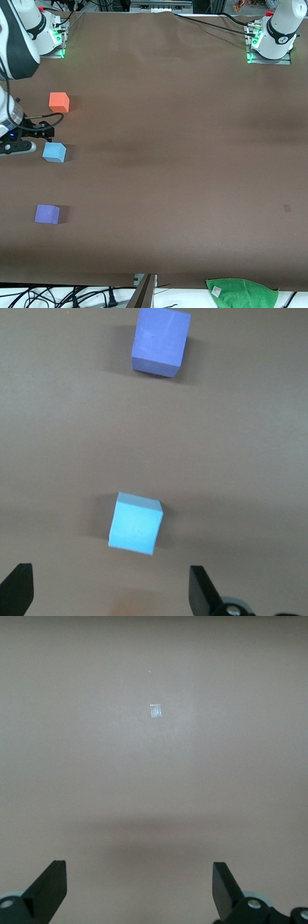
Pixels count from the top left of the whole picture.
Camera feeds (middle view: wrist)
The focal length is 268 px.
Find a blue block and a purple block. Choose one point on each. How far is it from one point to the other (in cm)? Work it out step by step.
Blue block: at (136, 523), depth ≈ 34.0 cm
Purple block: at (161, 340), depth ≈ 31.4 cm
Offset across the image ≈ 22.2 cm
Depth offset = 34.0 - 31.4 = 2.6 cm
Total distance = √(offset across the image² + depth offset²) = √(22.2² + 2.6²) = 22.4 cm
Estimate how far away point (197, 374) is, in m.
0.375
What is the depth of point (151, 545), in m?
0.344
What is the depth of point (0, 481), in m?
0.398
